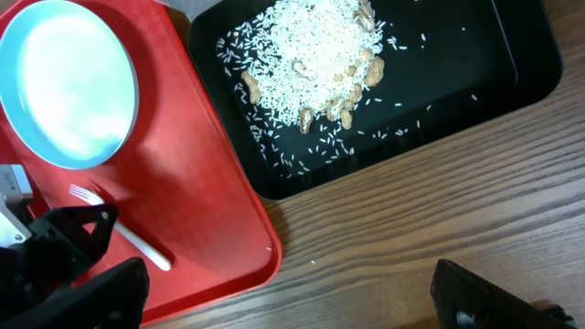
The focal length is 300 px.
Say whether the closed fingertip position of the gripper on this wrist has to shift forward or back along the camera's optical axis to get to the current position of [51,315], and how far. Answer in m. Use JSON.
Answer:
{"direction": "back", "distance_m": 0.036}

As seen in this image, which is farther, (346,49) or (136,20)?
(136,20)

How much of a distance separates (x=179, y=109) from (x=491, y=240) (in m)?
0.35

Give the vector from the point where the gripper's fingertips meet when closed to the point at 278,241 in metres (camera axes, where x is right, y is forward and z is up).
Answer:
(-0.012, 0.228, -0.050)

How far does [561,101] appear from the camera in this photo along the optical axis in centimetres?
25.7

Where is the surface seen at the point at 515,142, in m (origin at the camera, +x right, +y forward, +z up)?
(0.209, 0.271, 0.020)

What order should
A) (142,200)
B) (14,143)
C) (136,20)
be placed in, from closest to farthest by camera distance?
(136,20), (142,200), (14,143)

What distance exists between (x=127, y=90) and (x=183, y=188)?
0.418ft

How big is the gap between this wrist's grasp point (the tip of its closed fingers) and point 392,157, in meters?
0.20

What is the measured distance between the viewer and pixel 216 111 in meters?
0.32

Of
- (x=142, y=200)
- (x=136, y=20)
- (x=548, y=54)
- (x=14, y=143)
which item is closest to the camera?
(x=548, y=54)

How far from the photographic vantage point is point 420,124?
0.928 ft

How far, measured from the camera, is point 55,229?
0.26 m

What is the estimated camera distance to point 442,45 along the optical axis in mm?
266

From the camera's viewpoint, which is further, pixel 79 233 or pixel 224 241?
pixel 224 241

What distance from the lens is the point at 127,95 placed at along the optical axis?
33.3cm

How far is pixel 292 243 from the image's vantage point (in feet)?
1.10

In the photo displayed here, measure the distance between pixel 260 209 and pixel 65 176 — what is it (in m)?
0.27

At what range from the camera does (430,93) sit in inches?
10.86

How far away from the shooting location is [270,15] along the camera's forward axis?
0.29 meters

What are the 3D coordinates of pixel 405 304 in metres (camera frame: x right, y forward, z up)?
(0.127, 0.322, -0.154)

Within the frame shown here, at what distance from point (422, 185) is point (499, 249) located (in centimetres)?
9.8

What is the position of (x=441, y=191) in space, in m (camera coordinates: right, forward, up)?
(0.151, 0.292, -0.027)

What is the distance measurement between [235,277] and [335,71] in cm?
26.0

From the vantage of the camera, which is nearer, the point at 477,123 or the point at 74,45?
the point at 477,123

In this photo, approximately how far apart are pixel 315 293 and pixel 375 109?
0.22 meters

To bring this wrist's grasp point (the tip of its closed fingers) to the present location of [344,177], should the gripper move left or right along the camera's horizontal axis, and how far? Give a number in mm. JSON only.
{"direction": "right", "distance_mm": 57}
